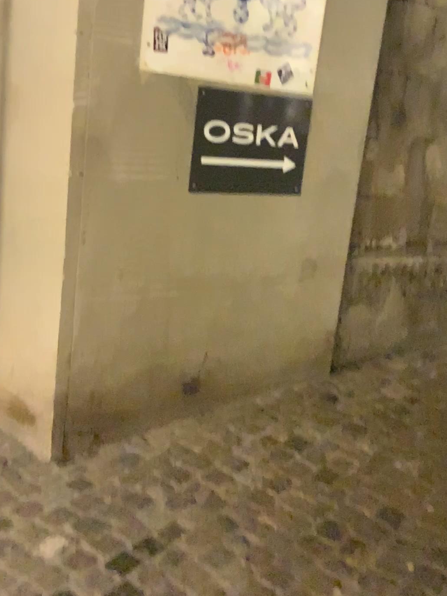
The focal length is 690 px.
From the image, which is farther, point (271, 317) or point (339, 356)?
point (339, 356)

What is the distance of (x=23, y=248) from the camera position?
257 centimetres

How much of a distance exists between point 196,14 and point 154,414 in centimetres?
156

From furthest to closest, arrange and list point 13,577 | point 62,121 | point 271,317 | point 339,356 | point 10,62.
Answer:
1. point 339,356
2. point 271,317
3. point 10,62
4. point 62,121
5. point 13,577

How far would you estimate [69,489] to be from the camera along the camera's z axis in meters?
2.40

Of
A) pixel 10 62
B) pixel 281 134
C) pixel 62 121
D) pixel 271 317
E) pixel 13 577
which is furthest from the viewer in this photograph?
pixel 271 317

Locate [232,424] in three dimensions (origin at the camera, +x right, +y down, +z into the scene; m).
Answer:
(0.04, 0.52, 2.88)

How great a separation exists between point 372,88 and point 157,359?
1.56m

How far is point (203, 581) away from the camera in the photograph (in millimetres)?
1958

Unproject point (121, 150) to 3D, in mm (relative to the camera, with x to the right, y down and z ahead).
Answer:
(-361, -521, 2413)

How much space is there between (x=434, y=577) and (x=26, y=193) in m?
1.84

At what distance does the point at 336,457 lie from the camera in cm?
266

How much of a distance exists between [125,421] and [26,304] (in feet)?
1.99

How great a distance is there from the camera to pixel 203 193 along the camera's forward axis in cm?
266

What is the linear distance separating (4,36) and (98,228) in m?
0.88

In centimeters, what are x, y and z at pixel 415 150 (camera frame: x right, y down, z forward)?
(95, -73, 338)

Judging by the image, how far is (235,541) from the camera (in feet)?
7.01

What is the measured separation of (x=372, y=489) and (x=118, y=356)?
41.1 inches

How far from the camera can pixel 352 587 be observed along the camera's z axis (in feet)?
6.44

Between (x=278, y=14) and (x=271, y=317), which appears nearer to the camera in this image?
(x=278, y=14)

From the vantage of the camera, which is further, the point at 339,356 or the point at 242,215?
the point at 339,356

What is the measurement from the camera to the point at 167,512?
7.46 feet

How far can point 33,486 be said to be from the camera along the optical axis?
7.92 ft
